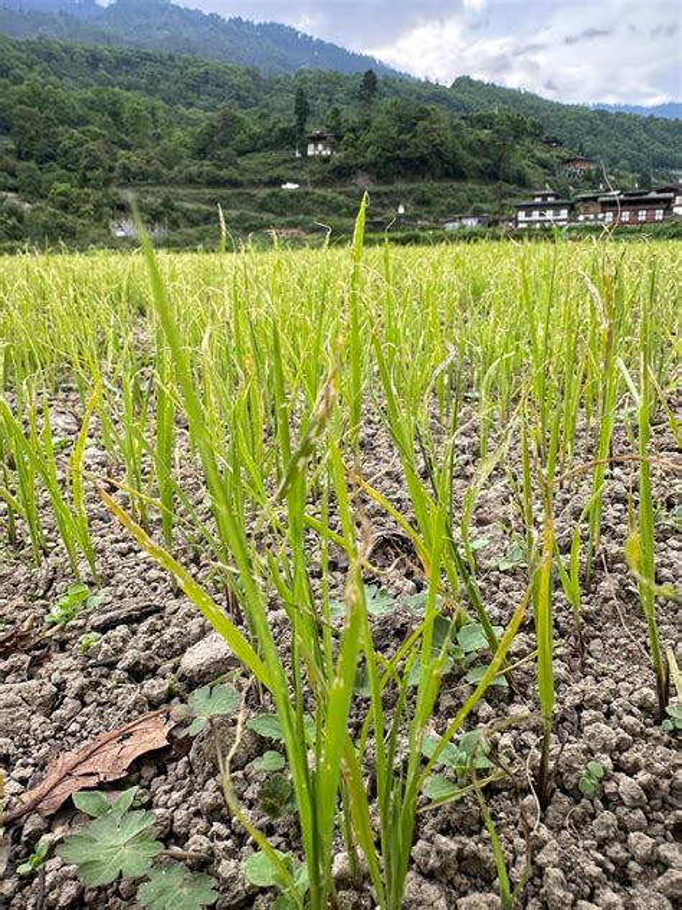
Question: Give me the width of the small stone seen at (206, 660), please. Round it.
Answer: 0.02 m

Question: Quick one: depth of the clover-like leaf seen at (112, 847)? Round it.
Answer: 0.26 m

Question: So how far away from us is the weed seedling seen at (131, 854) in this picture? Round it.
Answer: 0.26 m

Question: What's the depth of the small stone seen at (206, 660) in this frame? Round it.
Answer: 0.33 m

